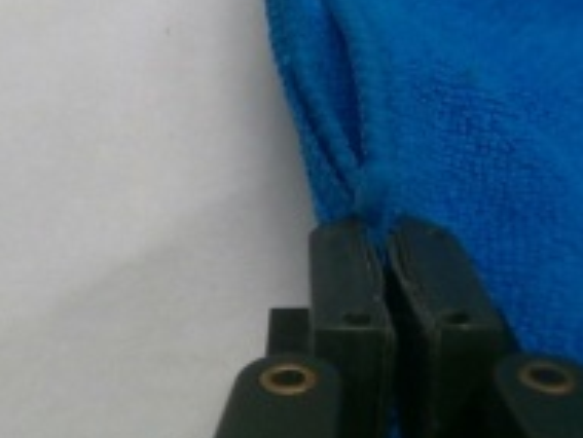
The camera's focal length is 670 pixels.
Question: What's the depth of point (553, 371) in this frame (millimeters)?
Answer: I'd say 70 mm.

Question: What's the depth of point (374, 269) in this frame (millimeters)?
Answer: I'd say 87 mm.

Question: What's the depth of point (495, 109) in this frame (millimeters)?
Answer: I'd say 123 mm.

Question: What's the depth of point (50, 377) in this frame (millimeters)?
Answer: I'd say 112 mm.

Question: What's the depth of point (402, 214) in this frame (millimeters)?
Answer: I'd say 99 mm.

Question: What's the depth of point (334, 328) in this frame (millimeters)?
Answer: I'd say 74 mm.

